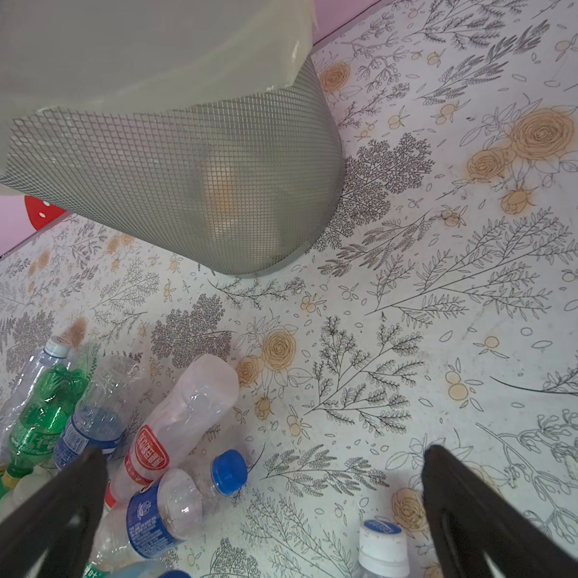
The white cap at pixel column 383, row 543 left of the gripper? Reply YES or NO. NO.
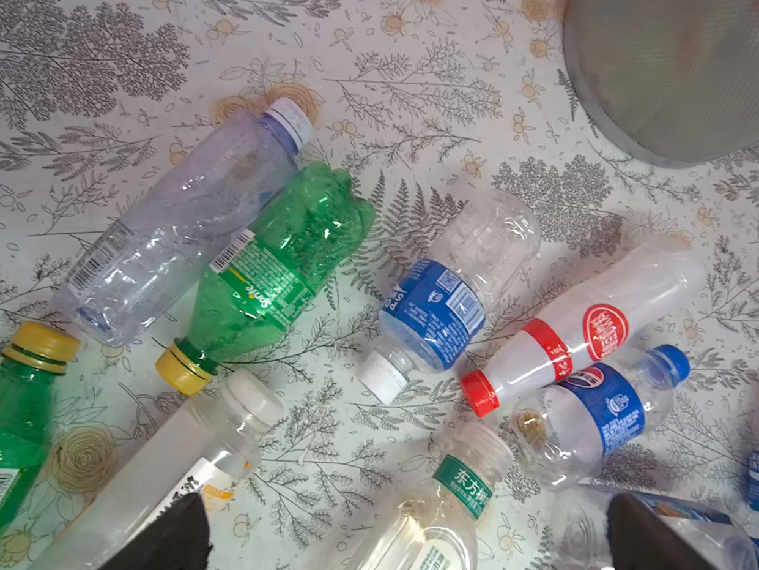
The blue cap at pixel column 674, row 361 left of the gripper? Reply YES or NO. NO.
